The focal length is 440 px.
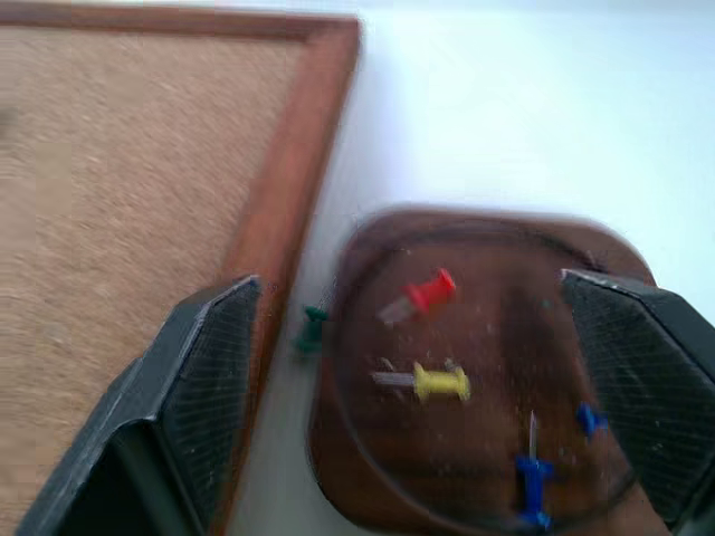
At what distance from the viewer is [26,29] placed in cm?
20.2

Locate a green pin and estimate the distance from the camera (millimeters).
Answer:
(310, 328), 122 millimeters

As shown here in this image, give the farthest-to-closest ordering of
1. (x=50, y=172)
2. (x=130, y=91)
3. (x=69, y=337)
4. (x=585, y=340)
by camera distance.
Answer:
(x=130, y=91)
(x=50, y=172)
(x=69, y=337)
(x=585, y=340)

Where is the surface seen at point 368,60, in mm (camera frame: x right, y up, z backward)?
(7, 87, -185)

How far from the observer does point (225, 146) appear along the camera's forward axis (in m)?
0.158

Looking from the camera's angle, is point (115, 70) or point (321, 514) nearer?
point (321, 514)

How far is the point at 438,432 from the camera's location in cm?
10.6

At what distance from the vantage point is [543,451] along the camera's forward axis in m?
0.103

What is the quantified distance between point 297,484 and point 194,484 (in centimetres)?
4.5

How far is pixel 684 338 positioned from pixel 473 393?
0.053 meters

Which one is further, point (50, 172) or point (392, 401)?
point (50, 172)

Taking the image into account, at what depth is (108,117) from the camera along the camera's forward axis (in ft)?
0.555

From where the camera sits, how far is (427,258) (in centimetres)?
12.8

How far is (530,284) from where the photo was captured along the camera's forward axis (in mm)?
125

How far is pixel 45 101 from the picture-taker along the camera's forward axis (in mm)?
176

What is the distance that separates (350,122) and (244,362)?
11.0 cm

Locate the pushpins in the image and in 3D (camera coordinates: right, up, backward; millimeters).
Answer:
(430, 293), at (22, -8, -123)

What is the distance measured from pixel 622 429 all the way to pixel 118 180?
0.162 meters

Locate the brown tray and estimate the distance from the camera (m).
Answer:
(369, 491), 0.100 m

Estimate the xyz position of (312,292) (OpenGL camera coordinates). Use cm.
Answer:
(-1.2, -0.8, -13.2)
